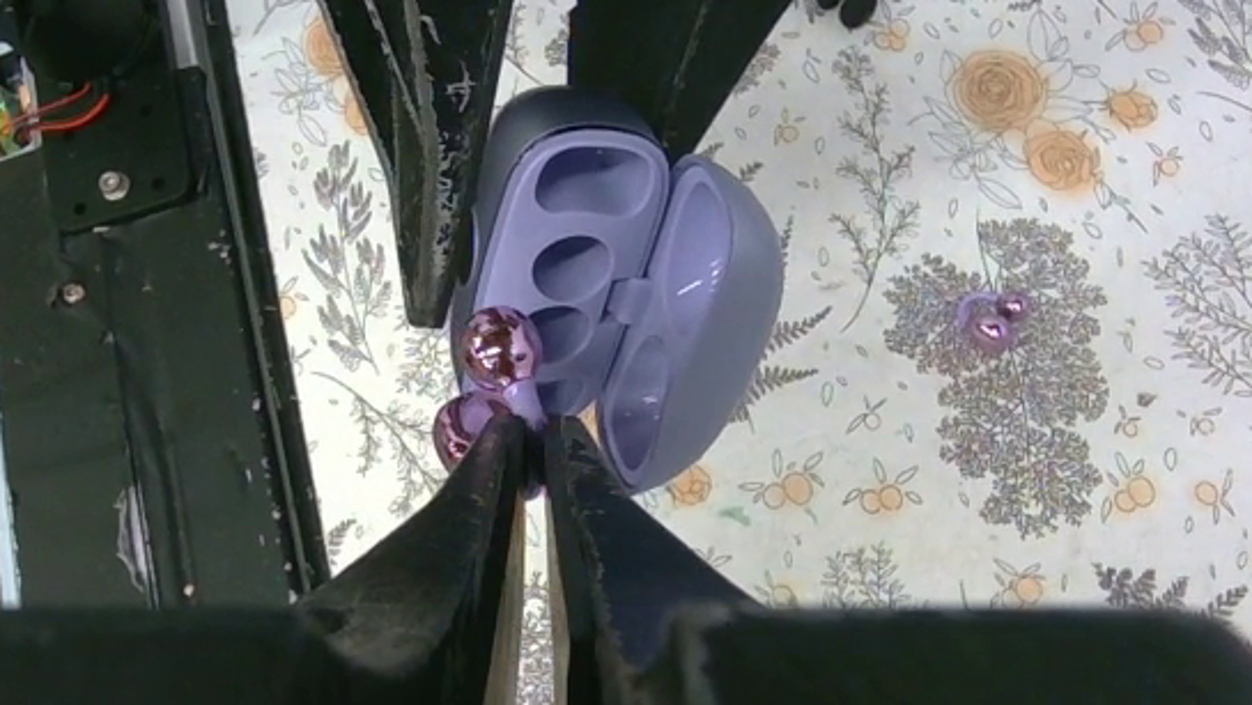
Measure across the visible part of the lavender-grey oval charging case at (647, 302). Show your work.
Real size ≈ 5.6 cm
Edges: (485, 161), (748, 390)
Size in pixels = √((748 − 485)² + (390 − 161)²) = 349 px
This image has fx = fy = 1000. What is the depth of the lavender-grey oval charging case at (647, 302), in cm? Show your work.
Depth = focal length × real size / size in pixels = 1000 × 5.6 / 349 = 16.0 cm
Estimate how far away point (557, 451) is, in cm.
12.7
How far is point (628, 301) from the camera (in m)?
0.166
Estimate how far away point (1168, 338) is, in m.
0.401
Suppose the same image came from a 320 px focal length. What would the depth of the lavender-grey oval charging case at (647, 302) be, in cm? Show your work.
Depth = focal length × real size / size in pixels = 320 × 5.6 / 349 = 5.1 cm
